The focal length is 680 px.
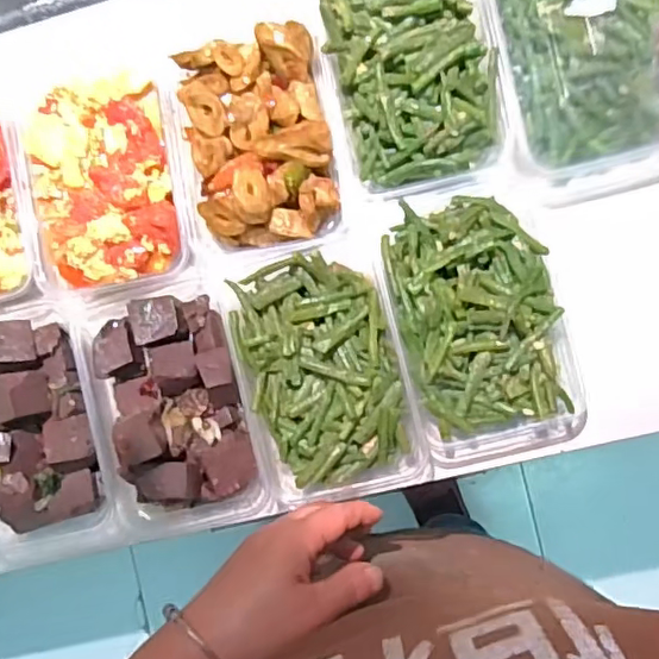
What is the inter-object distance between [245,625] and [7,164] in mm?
356

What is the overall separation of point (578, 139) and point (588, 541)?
1.003 metres

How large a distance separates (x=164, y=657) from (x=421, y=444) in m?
0.213

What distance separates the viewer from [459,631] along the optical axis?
0.796 ft

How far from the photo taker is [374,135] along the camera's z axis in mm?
466

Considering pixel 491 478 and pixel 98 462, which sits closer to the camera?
pixel 98 462

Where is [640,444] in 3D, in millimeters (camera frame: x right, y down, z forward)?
(558, 207, 1205)

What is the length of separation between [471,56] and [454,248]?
125 mm

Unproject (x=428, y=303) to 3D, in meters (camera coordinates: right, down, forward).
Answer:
(0.066, -0.016, 0.454)

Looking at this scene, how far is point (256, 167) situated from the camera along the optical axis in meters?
0.468

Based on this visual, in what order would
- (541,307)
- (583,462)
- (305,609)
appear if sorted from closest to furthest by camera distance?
(305,609)
(541,307)
(583,462)

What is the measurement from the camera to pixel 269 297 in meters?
0.461

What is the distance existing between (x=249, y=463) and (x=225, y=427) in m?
0.030

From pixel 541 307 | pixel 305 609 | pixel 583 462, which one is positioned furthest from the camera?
pixel 583 462

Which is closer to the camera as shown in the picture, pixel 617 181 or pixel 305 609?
pixel 305 609

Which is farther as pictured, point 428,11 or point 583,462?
point 583,462

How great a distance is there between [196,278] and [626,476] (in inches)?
40.05

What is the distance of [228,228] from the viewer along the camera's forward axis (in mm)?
471

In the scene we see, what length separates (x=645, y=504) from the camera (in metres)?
1.215

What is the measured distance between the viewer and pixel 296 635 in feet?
1.230

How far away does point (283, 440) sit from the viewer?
458 mm

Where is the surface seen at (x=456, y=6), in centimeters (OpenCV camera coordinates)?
(8.2, -20.7, 45.4)

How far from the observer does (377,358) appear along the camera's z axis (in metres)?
0.443
